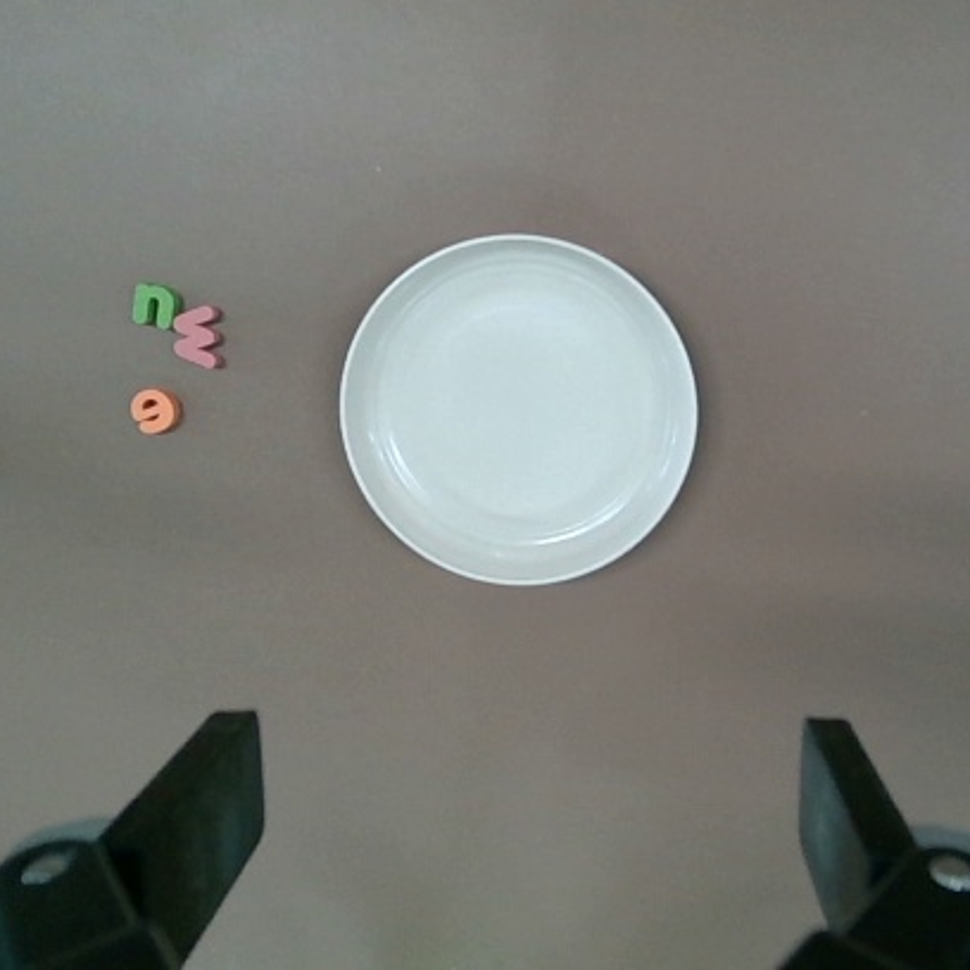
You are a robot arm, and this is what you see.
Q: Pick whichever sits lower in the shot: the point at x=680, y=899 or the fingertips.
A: The point at x=680, y=899
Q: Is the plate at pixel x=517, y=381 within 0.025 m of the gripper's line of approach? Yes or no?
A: No
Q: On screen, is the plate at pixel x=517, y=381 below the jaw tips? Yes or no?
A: No
